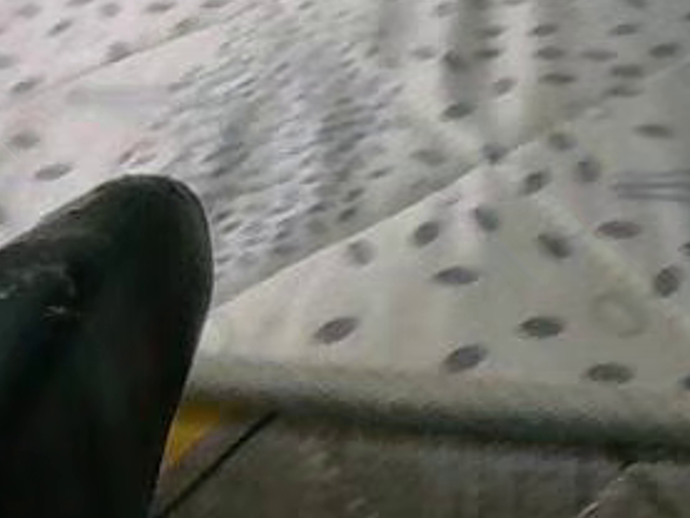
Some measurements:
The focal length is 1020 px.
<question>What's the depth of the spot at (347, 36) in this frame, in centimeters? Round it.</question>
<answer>~28 centimeters.</answer>
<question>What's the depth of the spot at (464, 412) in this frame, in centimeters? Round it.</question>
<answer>~19 centimeters.</answer>
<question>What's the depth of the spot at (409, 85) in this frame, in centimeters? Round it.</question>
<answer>~26 centimeters.</answer>
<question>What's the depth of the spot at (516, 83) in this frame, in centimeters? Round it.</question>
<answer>~26 centimeters.</answer>
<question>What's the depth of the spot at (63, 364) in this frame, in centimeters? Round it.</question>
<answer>~7 centimeters.</answer>
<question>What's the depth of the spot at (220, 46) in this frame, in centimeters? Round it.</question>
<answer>~28 centimeters.</answer>
